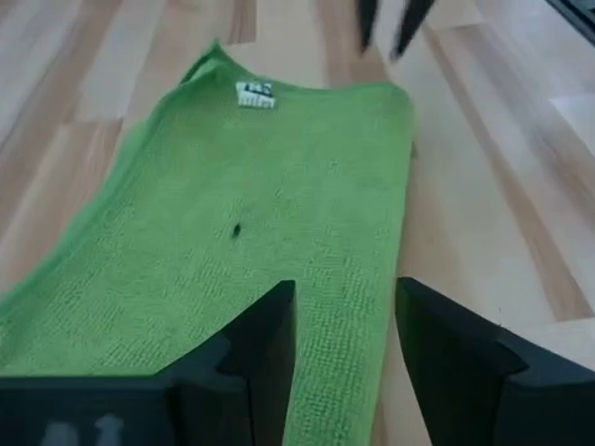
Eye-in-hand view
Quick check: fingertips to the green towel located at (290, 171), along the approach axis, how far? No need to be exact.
~5 inches

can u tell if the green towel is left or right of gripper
left

